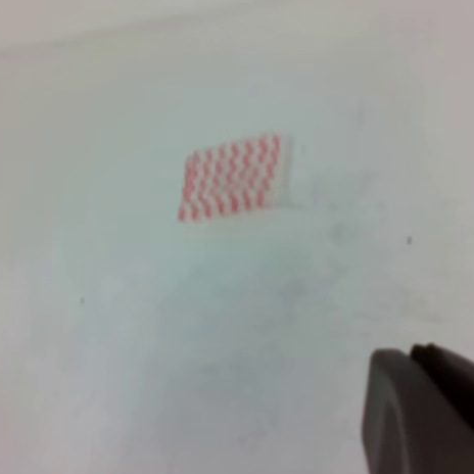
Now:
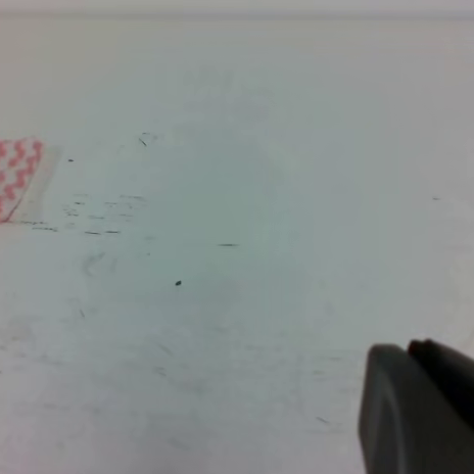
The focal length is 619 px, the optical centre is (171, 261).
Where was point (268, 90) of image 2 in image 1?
[466, 48]
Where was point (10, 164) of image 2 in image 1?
[260, 160]
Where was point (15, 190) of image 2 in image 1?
[269, 181]
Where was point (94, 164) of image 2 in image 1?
[324, 149]
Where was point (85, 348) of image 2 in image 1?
[346, 296]
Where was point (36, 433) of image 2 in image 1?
[325, 353]
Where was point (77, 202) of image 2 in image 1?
[317, 184]
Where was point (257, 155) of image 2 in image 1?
[462, 118]
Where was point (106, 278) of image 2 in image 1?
[351, 243]
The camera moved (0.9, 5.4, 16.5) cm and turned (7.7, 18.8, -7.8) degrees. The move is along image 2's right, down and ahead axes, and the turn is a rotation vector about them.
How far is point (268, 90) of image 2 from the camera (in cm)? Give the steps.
Same point in image 1: (466, 48)
Lens distortion: small
With the camera's turn undone = (466, 48) rotated by (-7.7, -18.8, 7.8) degrees = (256, 177)
Parallax in y = 177 - 90 = 87 px
Pixels from centre = 177 - 261 = -84 px
Depth = (focal length × move down - pixels from centre × move ahead) / parallax = (619 × 5.4 - (-84) × 16.5) / 87 = (3342.6 - (-1386)) / 87 = 4728.6 / 87 = 54.4 cm
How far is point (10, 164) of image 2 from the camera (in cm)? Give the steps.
Same point in image 1: (260, 160)
Lens distortion: small
With the camera's turn undone = (260, 160) rotated by (-7.7, -18.8, 7.8) degrees = (63, 243)
Parallax in y = 243 - 164 = 79 px
Pixels from centre = 243 - 261 = -18 px
Depth = (focal length × move down - pixels from centre × move ahead) / parallax = (619 × 5.4 - (-18) × 16.5) / 79 = (3342.6 - (-297)) / 79 = 3639.6 / 79 = 46.1 cm
